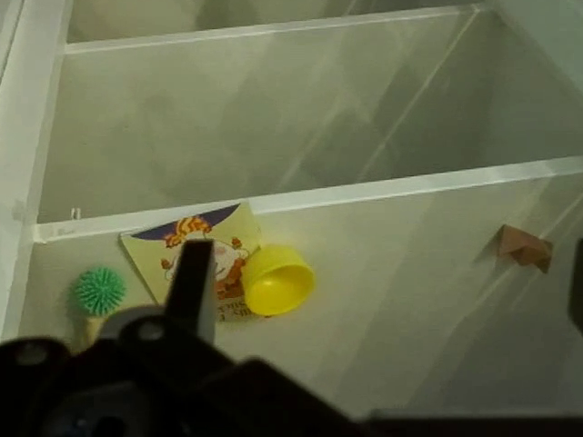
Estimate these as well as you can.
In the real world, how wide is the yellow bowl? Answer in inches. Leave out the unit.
2.3
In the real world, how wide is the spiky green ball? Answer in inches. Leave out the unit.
1.6
